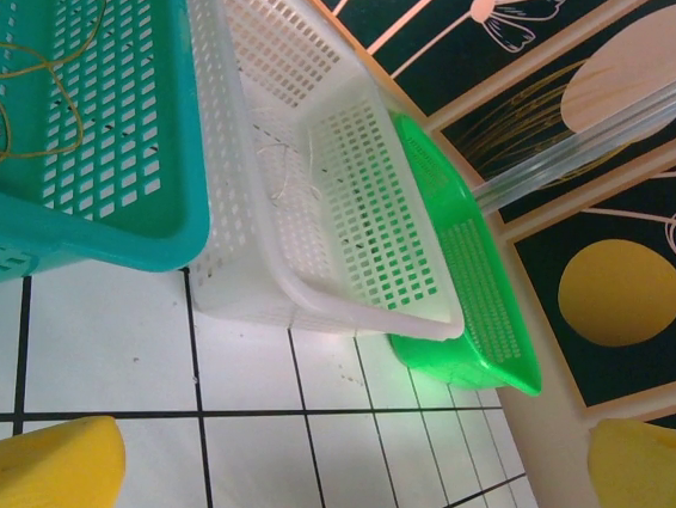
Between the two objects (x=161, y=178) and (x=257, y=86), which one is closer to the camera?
(x=161, y=178)

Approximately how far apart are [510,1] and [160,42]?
0.464m

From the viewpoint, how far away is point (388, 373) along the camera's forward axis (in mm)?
494

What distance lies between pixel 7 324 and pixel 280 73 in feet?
1.271

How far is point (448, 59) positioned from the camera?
61.5cm

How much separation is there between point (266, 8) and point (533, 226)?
617 mm

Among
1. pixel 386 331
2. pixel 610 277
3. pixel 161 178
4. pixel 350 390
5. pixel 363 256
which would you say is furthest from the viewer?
pixel 610 277

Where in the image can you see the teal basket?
(147, 237)

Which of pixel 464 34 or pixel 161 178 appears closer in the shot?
pixel 161 178

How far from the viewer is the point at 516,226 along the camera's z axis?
0.882m

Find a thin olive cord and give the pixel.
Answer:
(16, 87)

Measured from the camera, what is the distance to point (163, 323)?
29.5 cm

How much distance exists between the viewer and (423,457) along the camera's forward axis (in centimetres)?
47.4

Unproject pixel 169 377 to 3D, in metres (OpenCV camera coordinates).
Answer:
(-0.101, 0.073, 0.280)

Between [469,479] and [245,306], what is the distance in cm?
40.1

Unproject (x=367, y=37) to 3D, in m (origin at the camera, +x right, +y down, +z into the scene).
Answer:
(0.035, -0.253, 0.560)

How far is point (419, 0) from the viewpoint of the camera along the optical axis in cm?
53.1

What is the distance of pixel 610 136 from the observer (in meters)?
0.802

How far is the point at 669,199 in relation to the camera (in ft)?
2.442
